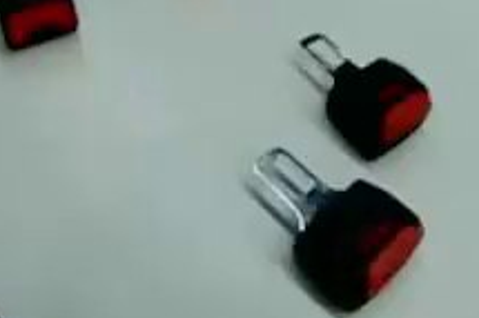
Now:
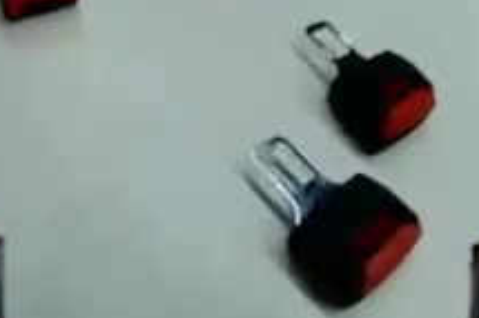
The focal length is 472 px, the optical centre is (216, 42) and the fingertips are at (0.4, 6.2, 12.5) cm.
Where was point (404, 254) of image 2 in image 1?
[407, 256]
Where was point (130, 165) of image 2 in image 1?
[133, 183]
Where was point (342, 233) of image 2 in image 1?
[346, 238]
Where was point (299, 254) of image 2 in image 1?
[305, 261]
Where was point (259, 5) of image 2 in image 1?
[254, 22]
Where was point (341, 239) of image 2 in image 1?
[346, 243]
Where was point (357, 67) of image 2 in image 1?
[352, 76]
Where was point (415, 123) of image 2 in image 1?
[412, 127]
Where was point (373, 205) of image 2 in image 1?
[374, 209]
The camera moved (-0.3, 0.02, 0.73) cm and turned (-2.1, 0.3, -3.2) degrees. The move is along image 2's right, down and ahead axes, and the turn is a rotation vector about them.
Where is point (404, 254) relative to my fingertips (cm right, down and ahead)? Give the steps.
Match in image 1: (407, 256)
Lens distortion: noticeable, but triangulation still works here
Without the rotation = (407, 256) rotated by (2.1, -0.3, 3.2) degrees = (390, 245)
Disparity in x = 390 - 404 = -14 px
Pixels from centre = 390 - 216 = 174 px
Depth = (focal length * move right - pixels from centre * move ahead) / disparity = (472 * (-0.3) - 174 * 0.73) / (-14) = (-141.6 - 127.02) / (-14) = -268.62 / (-14) = 19.2 cm
Right of the camera: about 8.8 cm
Down from the camera: about 9.9 cm
Offset = (right, down, depth) - fingertips = (8.8, 9.9, 19.2) - (0.4, 6.2, 12.5) = (8.4, 3.7, 6.7) cm
Between the fingers? no
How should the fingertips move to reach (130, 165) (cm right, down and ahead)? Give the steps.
Match in image 1: (133, 183)
Lens distortion: small
Without the rotation = (133, 183) rotated by (2.1, -0.3, 3.2) degrees = (124, 160)
Disparity in x = 124 - 130 = -6 px, too small to triangulate
Depth: about 22.1 cm
Right of the camera: about -4.2 cm
Down from the camera: about 6.0 cm
Offset = (right, down, depth) - fingertips = (-4.2, 6.0, 22.1) - (0.4, 6.2, 12.5) = (-4.6, -0.2, 9.6) cm
Between the fingers? no
